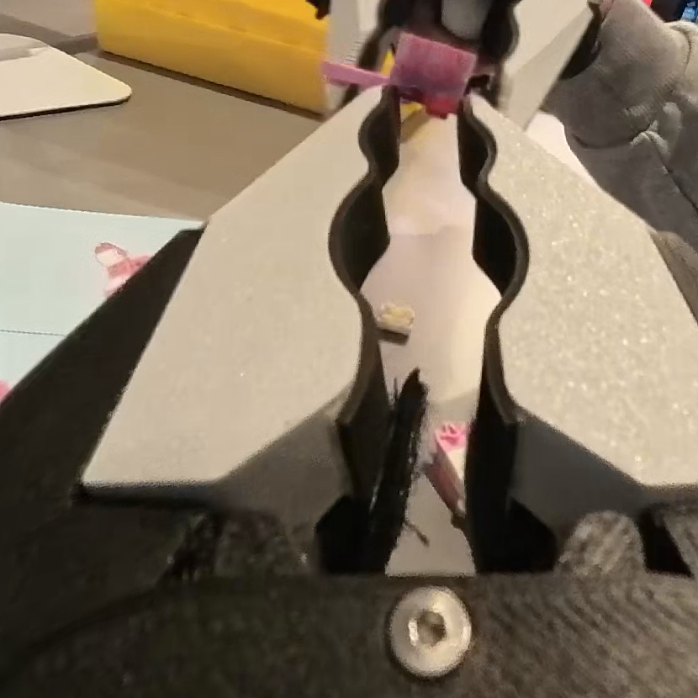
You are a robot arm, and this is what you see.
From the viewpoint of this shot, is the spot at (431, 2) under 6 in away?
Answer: No
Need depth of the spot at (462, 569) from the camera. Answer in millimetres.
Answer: Approximately 225 mm.
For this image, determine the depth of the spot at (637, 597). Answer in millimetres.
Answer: 56 mm.
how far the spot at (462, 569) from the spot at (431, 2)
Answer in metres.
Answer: roughly 0.198 m
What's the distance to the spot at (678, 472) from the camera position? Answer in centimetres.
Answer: Estimated at 6.7 cm.
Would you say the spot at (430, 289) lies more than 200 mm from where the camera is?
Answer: Yes
